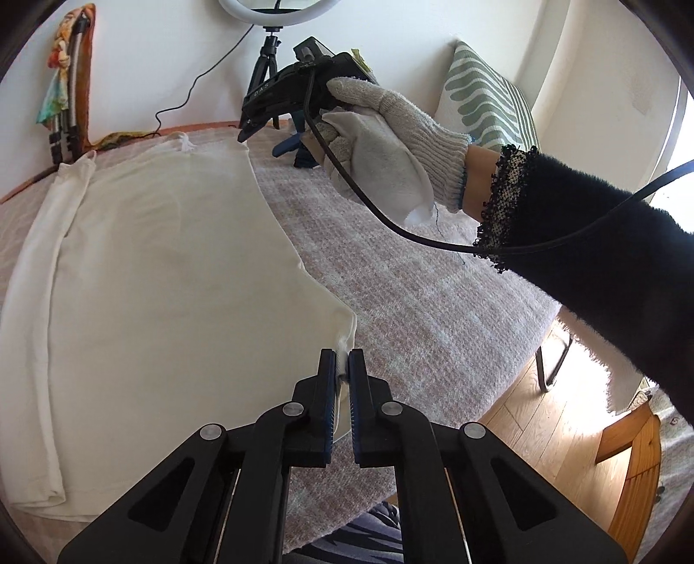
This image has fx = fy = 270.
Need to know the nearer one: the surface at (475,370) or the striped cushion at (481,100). surface at (475,370)
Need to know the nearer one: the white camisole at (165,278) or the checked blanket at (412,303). white camisole
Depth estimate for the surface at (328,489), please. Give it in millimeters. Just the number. 108
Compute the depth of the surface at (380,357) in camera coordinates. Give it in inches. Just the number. 6.7
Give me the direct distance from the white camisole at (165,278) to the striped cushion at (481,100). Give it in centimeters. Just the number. 85.7
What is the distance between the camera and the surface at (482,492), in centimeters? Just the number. 4.2
